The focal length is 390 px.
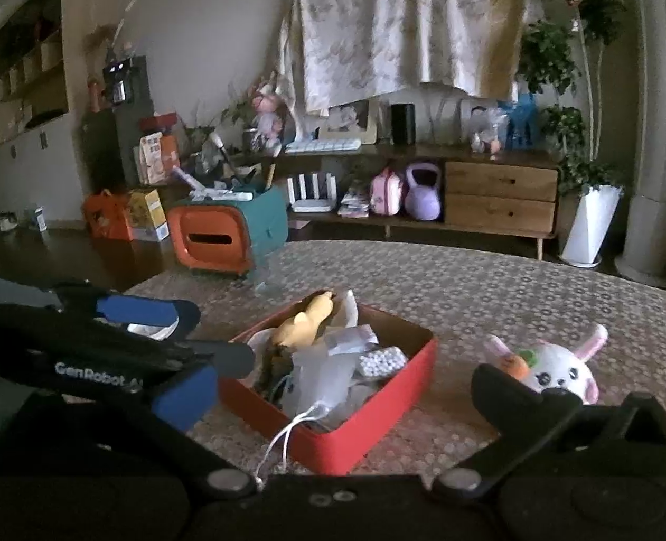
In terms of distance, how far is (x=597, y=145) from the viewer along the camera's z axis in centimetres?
141.8

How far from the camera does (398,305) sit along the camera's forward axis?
0.59 meters

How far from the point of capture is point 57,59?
237.6 centimetres

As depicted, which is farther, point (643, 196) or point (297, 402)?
point (643, 196)

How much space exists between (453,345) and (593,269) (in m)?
1.53

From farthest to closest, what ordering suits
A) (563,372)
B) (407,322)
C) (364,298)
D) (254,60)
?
(254,60), (364,298), (407,322), (563,372)

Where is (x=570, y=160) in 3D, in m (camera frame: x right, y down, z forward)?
(1.019, -0.478, 1.427)

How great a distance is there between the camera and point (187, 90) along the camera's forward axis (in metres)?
2.28

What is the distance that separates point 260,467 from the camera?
34.0cm

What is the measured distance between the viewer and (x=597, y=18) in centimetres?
113.2

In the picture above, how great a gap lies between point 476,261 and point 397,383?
16.02 inches

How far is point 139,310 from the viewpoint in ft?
0.78

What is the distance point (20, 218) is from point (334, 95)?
3.77 meters

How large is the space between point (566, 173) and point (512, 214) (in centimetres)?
31.4

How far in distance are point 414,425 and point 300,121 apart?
6.278ft

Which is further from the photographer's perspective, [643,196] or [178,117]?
[178,117]

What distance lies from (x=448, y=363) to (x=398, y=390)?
0.12 m

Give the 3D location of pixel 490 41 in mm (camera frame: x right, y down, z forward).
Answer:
(725, -1073, 1504)

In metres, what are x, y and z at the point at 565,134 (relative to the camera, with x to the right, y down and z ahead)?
(1.036, -0.614, 1.469)

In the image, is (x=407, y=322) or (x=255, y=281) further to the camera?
(x=255, y=281)

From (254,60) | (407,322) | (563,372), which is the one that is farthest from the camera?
(254,60)

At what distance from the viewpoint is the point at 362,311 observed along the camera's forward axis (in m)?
0.48

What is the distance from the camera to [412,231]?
1981 mm
